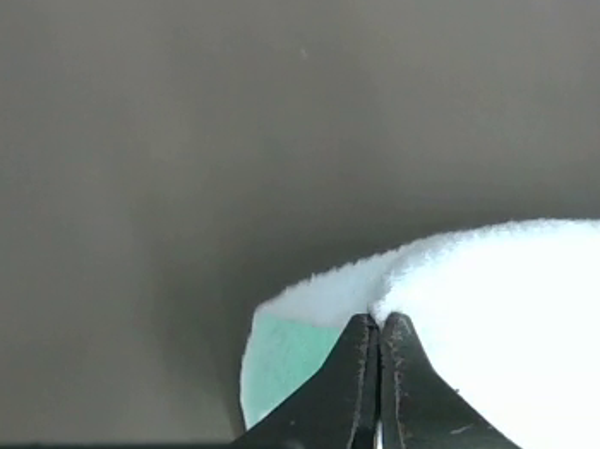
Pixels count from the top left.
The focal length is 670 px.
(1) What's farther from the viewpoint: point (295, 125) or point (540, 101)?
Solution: Point (540, 101)
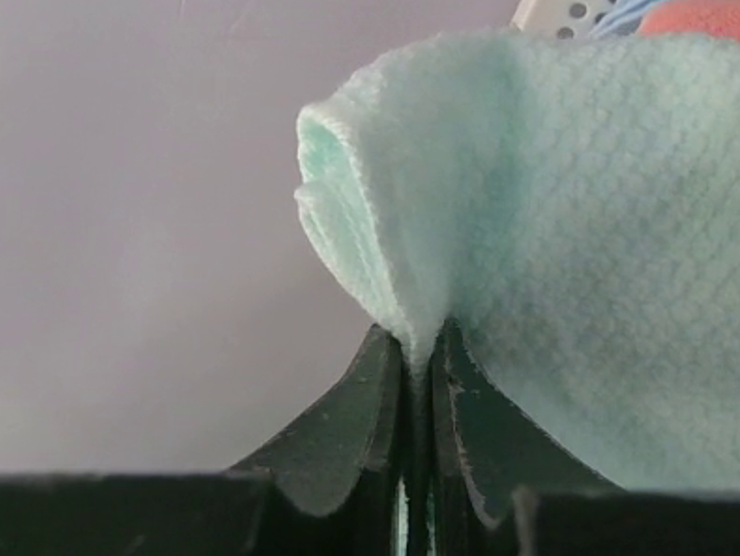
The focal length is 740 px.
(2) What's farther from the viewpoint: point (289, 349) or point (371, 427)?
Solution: Point (289, 349)
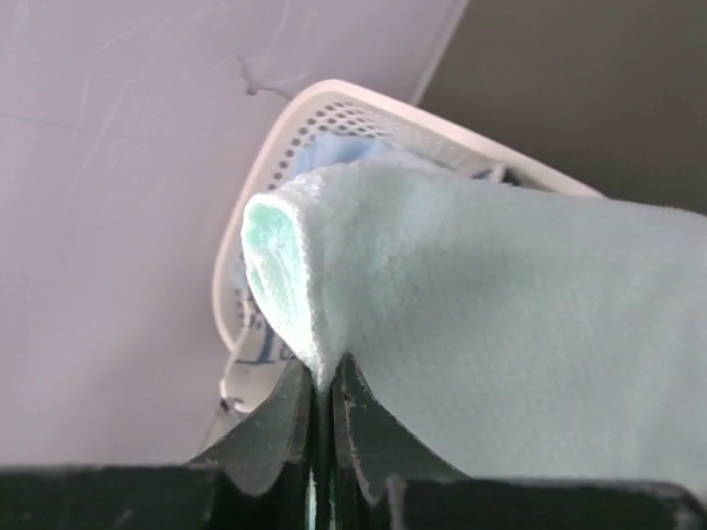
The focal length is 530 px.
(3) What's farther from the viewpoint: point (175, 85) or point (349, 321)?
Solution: Point (175, 85)
